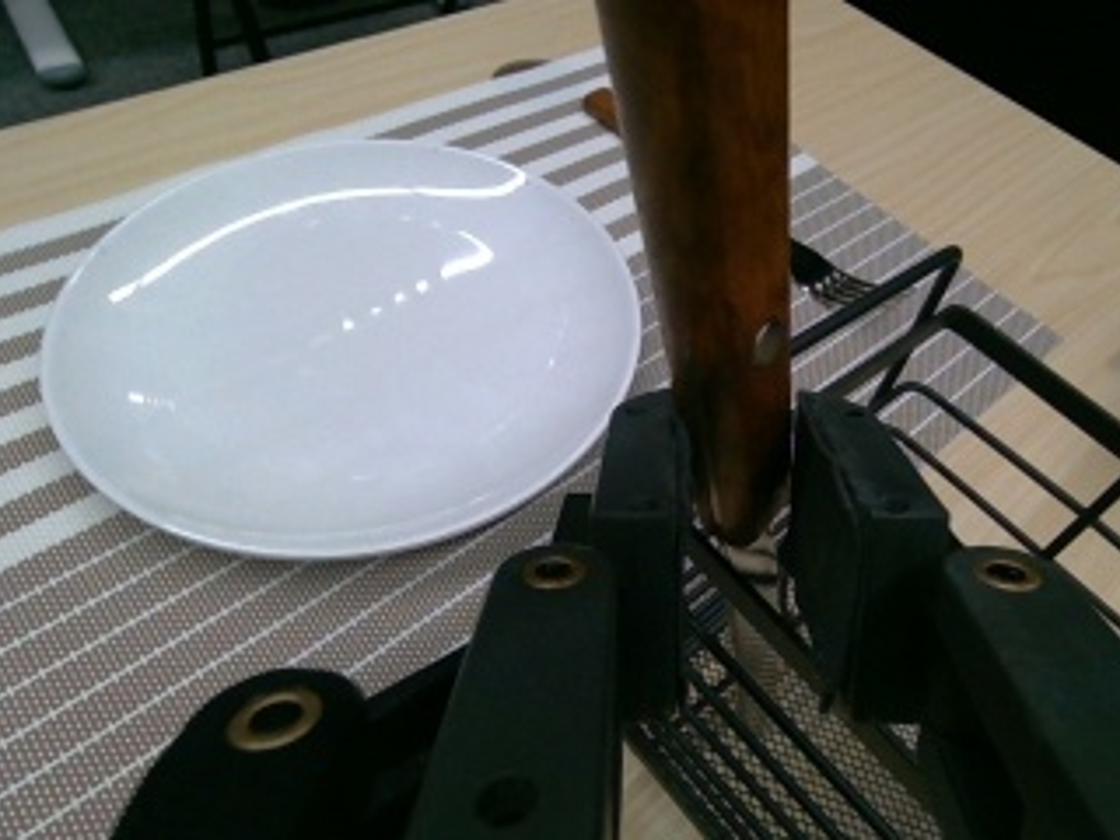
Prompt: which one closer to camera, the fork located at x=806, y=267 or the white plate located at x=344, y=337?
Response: The white plate

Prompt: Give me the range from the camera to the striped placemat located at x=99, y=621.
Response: 215 millimetres

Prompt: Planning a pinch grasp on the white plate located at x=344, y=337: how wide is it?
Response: 195 millimetres

